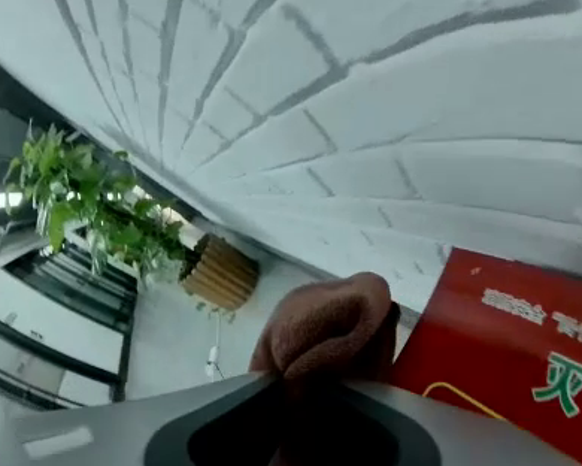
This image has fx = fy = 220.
- spatial distance the point at [426, 409] to the brown cloth seen at [324, 324]: 2 in
- sensor-to-point at [485, 226] distance: 6 in
- further back: the point at [426, 409] or the point at [149, 117]: the point at [149, 117]
- camera-to-brown cloth seen at [324, 324] distance: 4 in
- Euclidean distance the point at [238, 84] to the point at [463, 236]: 10 in
- viewer distance to the point at [209, 330]: 59 in
- the point at [238, 84] distance from viewpoint: 8 in
- distance between the point at [106, 297] and the point at [485, 226]: 177 in
